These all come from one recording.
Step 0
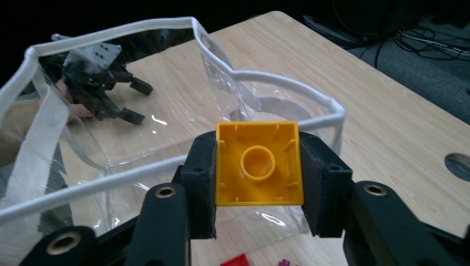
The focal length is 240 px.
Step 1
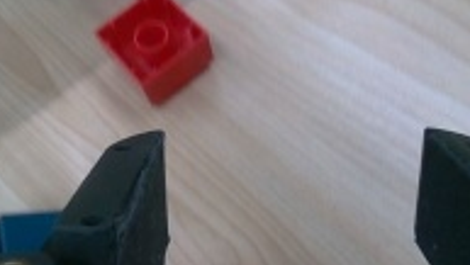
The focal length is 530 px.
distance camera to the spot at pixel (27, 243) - 16.9 centimeters
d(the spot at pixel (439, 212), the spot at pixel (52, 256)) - 6.5 centimeters
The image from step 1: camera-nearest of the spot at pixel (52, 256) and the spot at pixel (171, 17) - the spot at pixel (52, 256)
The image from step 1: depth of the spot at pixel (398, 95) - 20.4 centimeters
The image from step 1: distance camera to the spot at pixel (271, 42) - 21.7 centimeters
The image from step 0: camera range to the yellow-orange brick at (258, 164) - 10.4 centimeters
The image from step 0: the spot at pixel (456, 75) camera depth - 140.7 centimeters
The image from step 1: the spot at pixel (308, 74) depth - 21.1 centimeters
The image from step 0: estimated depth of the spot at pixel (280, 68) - 51.1 centimeters
